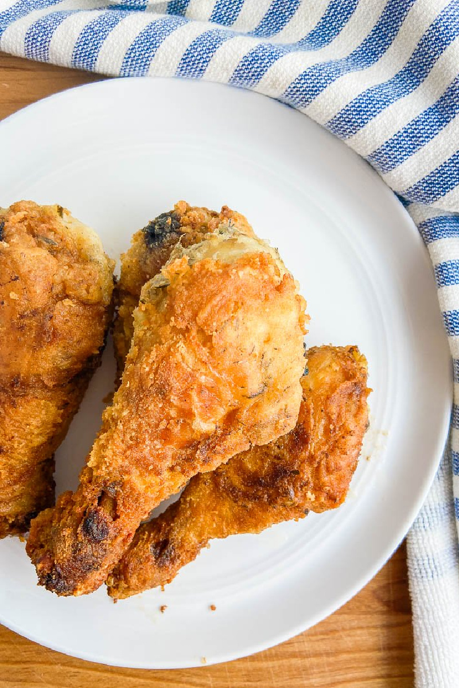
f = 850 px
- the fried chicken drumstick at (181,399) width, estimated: 5.3 cm
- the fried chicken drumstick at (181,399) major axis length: 13.2 cm
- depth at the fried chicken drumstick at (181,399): 27.5 cm
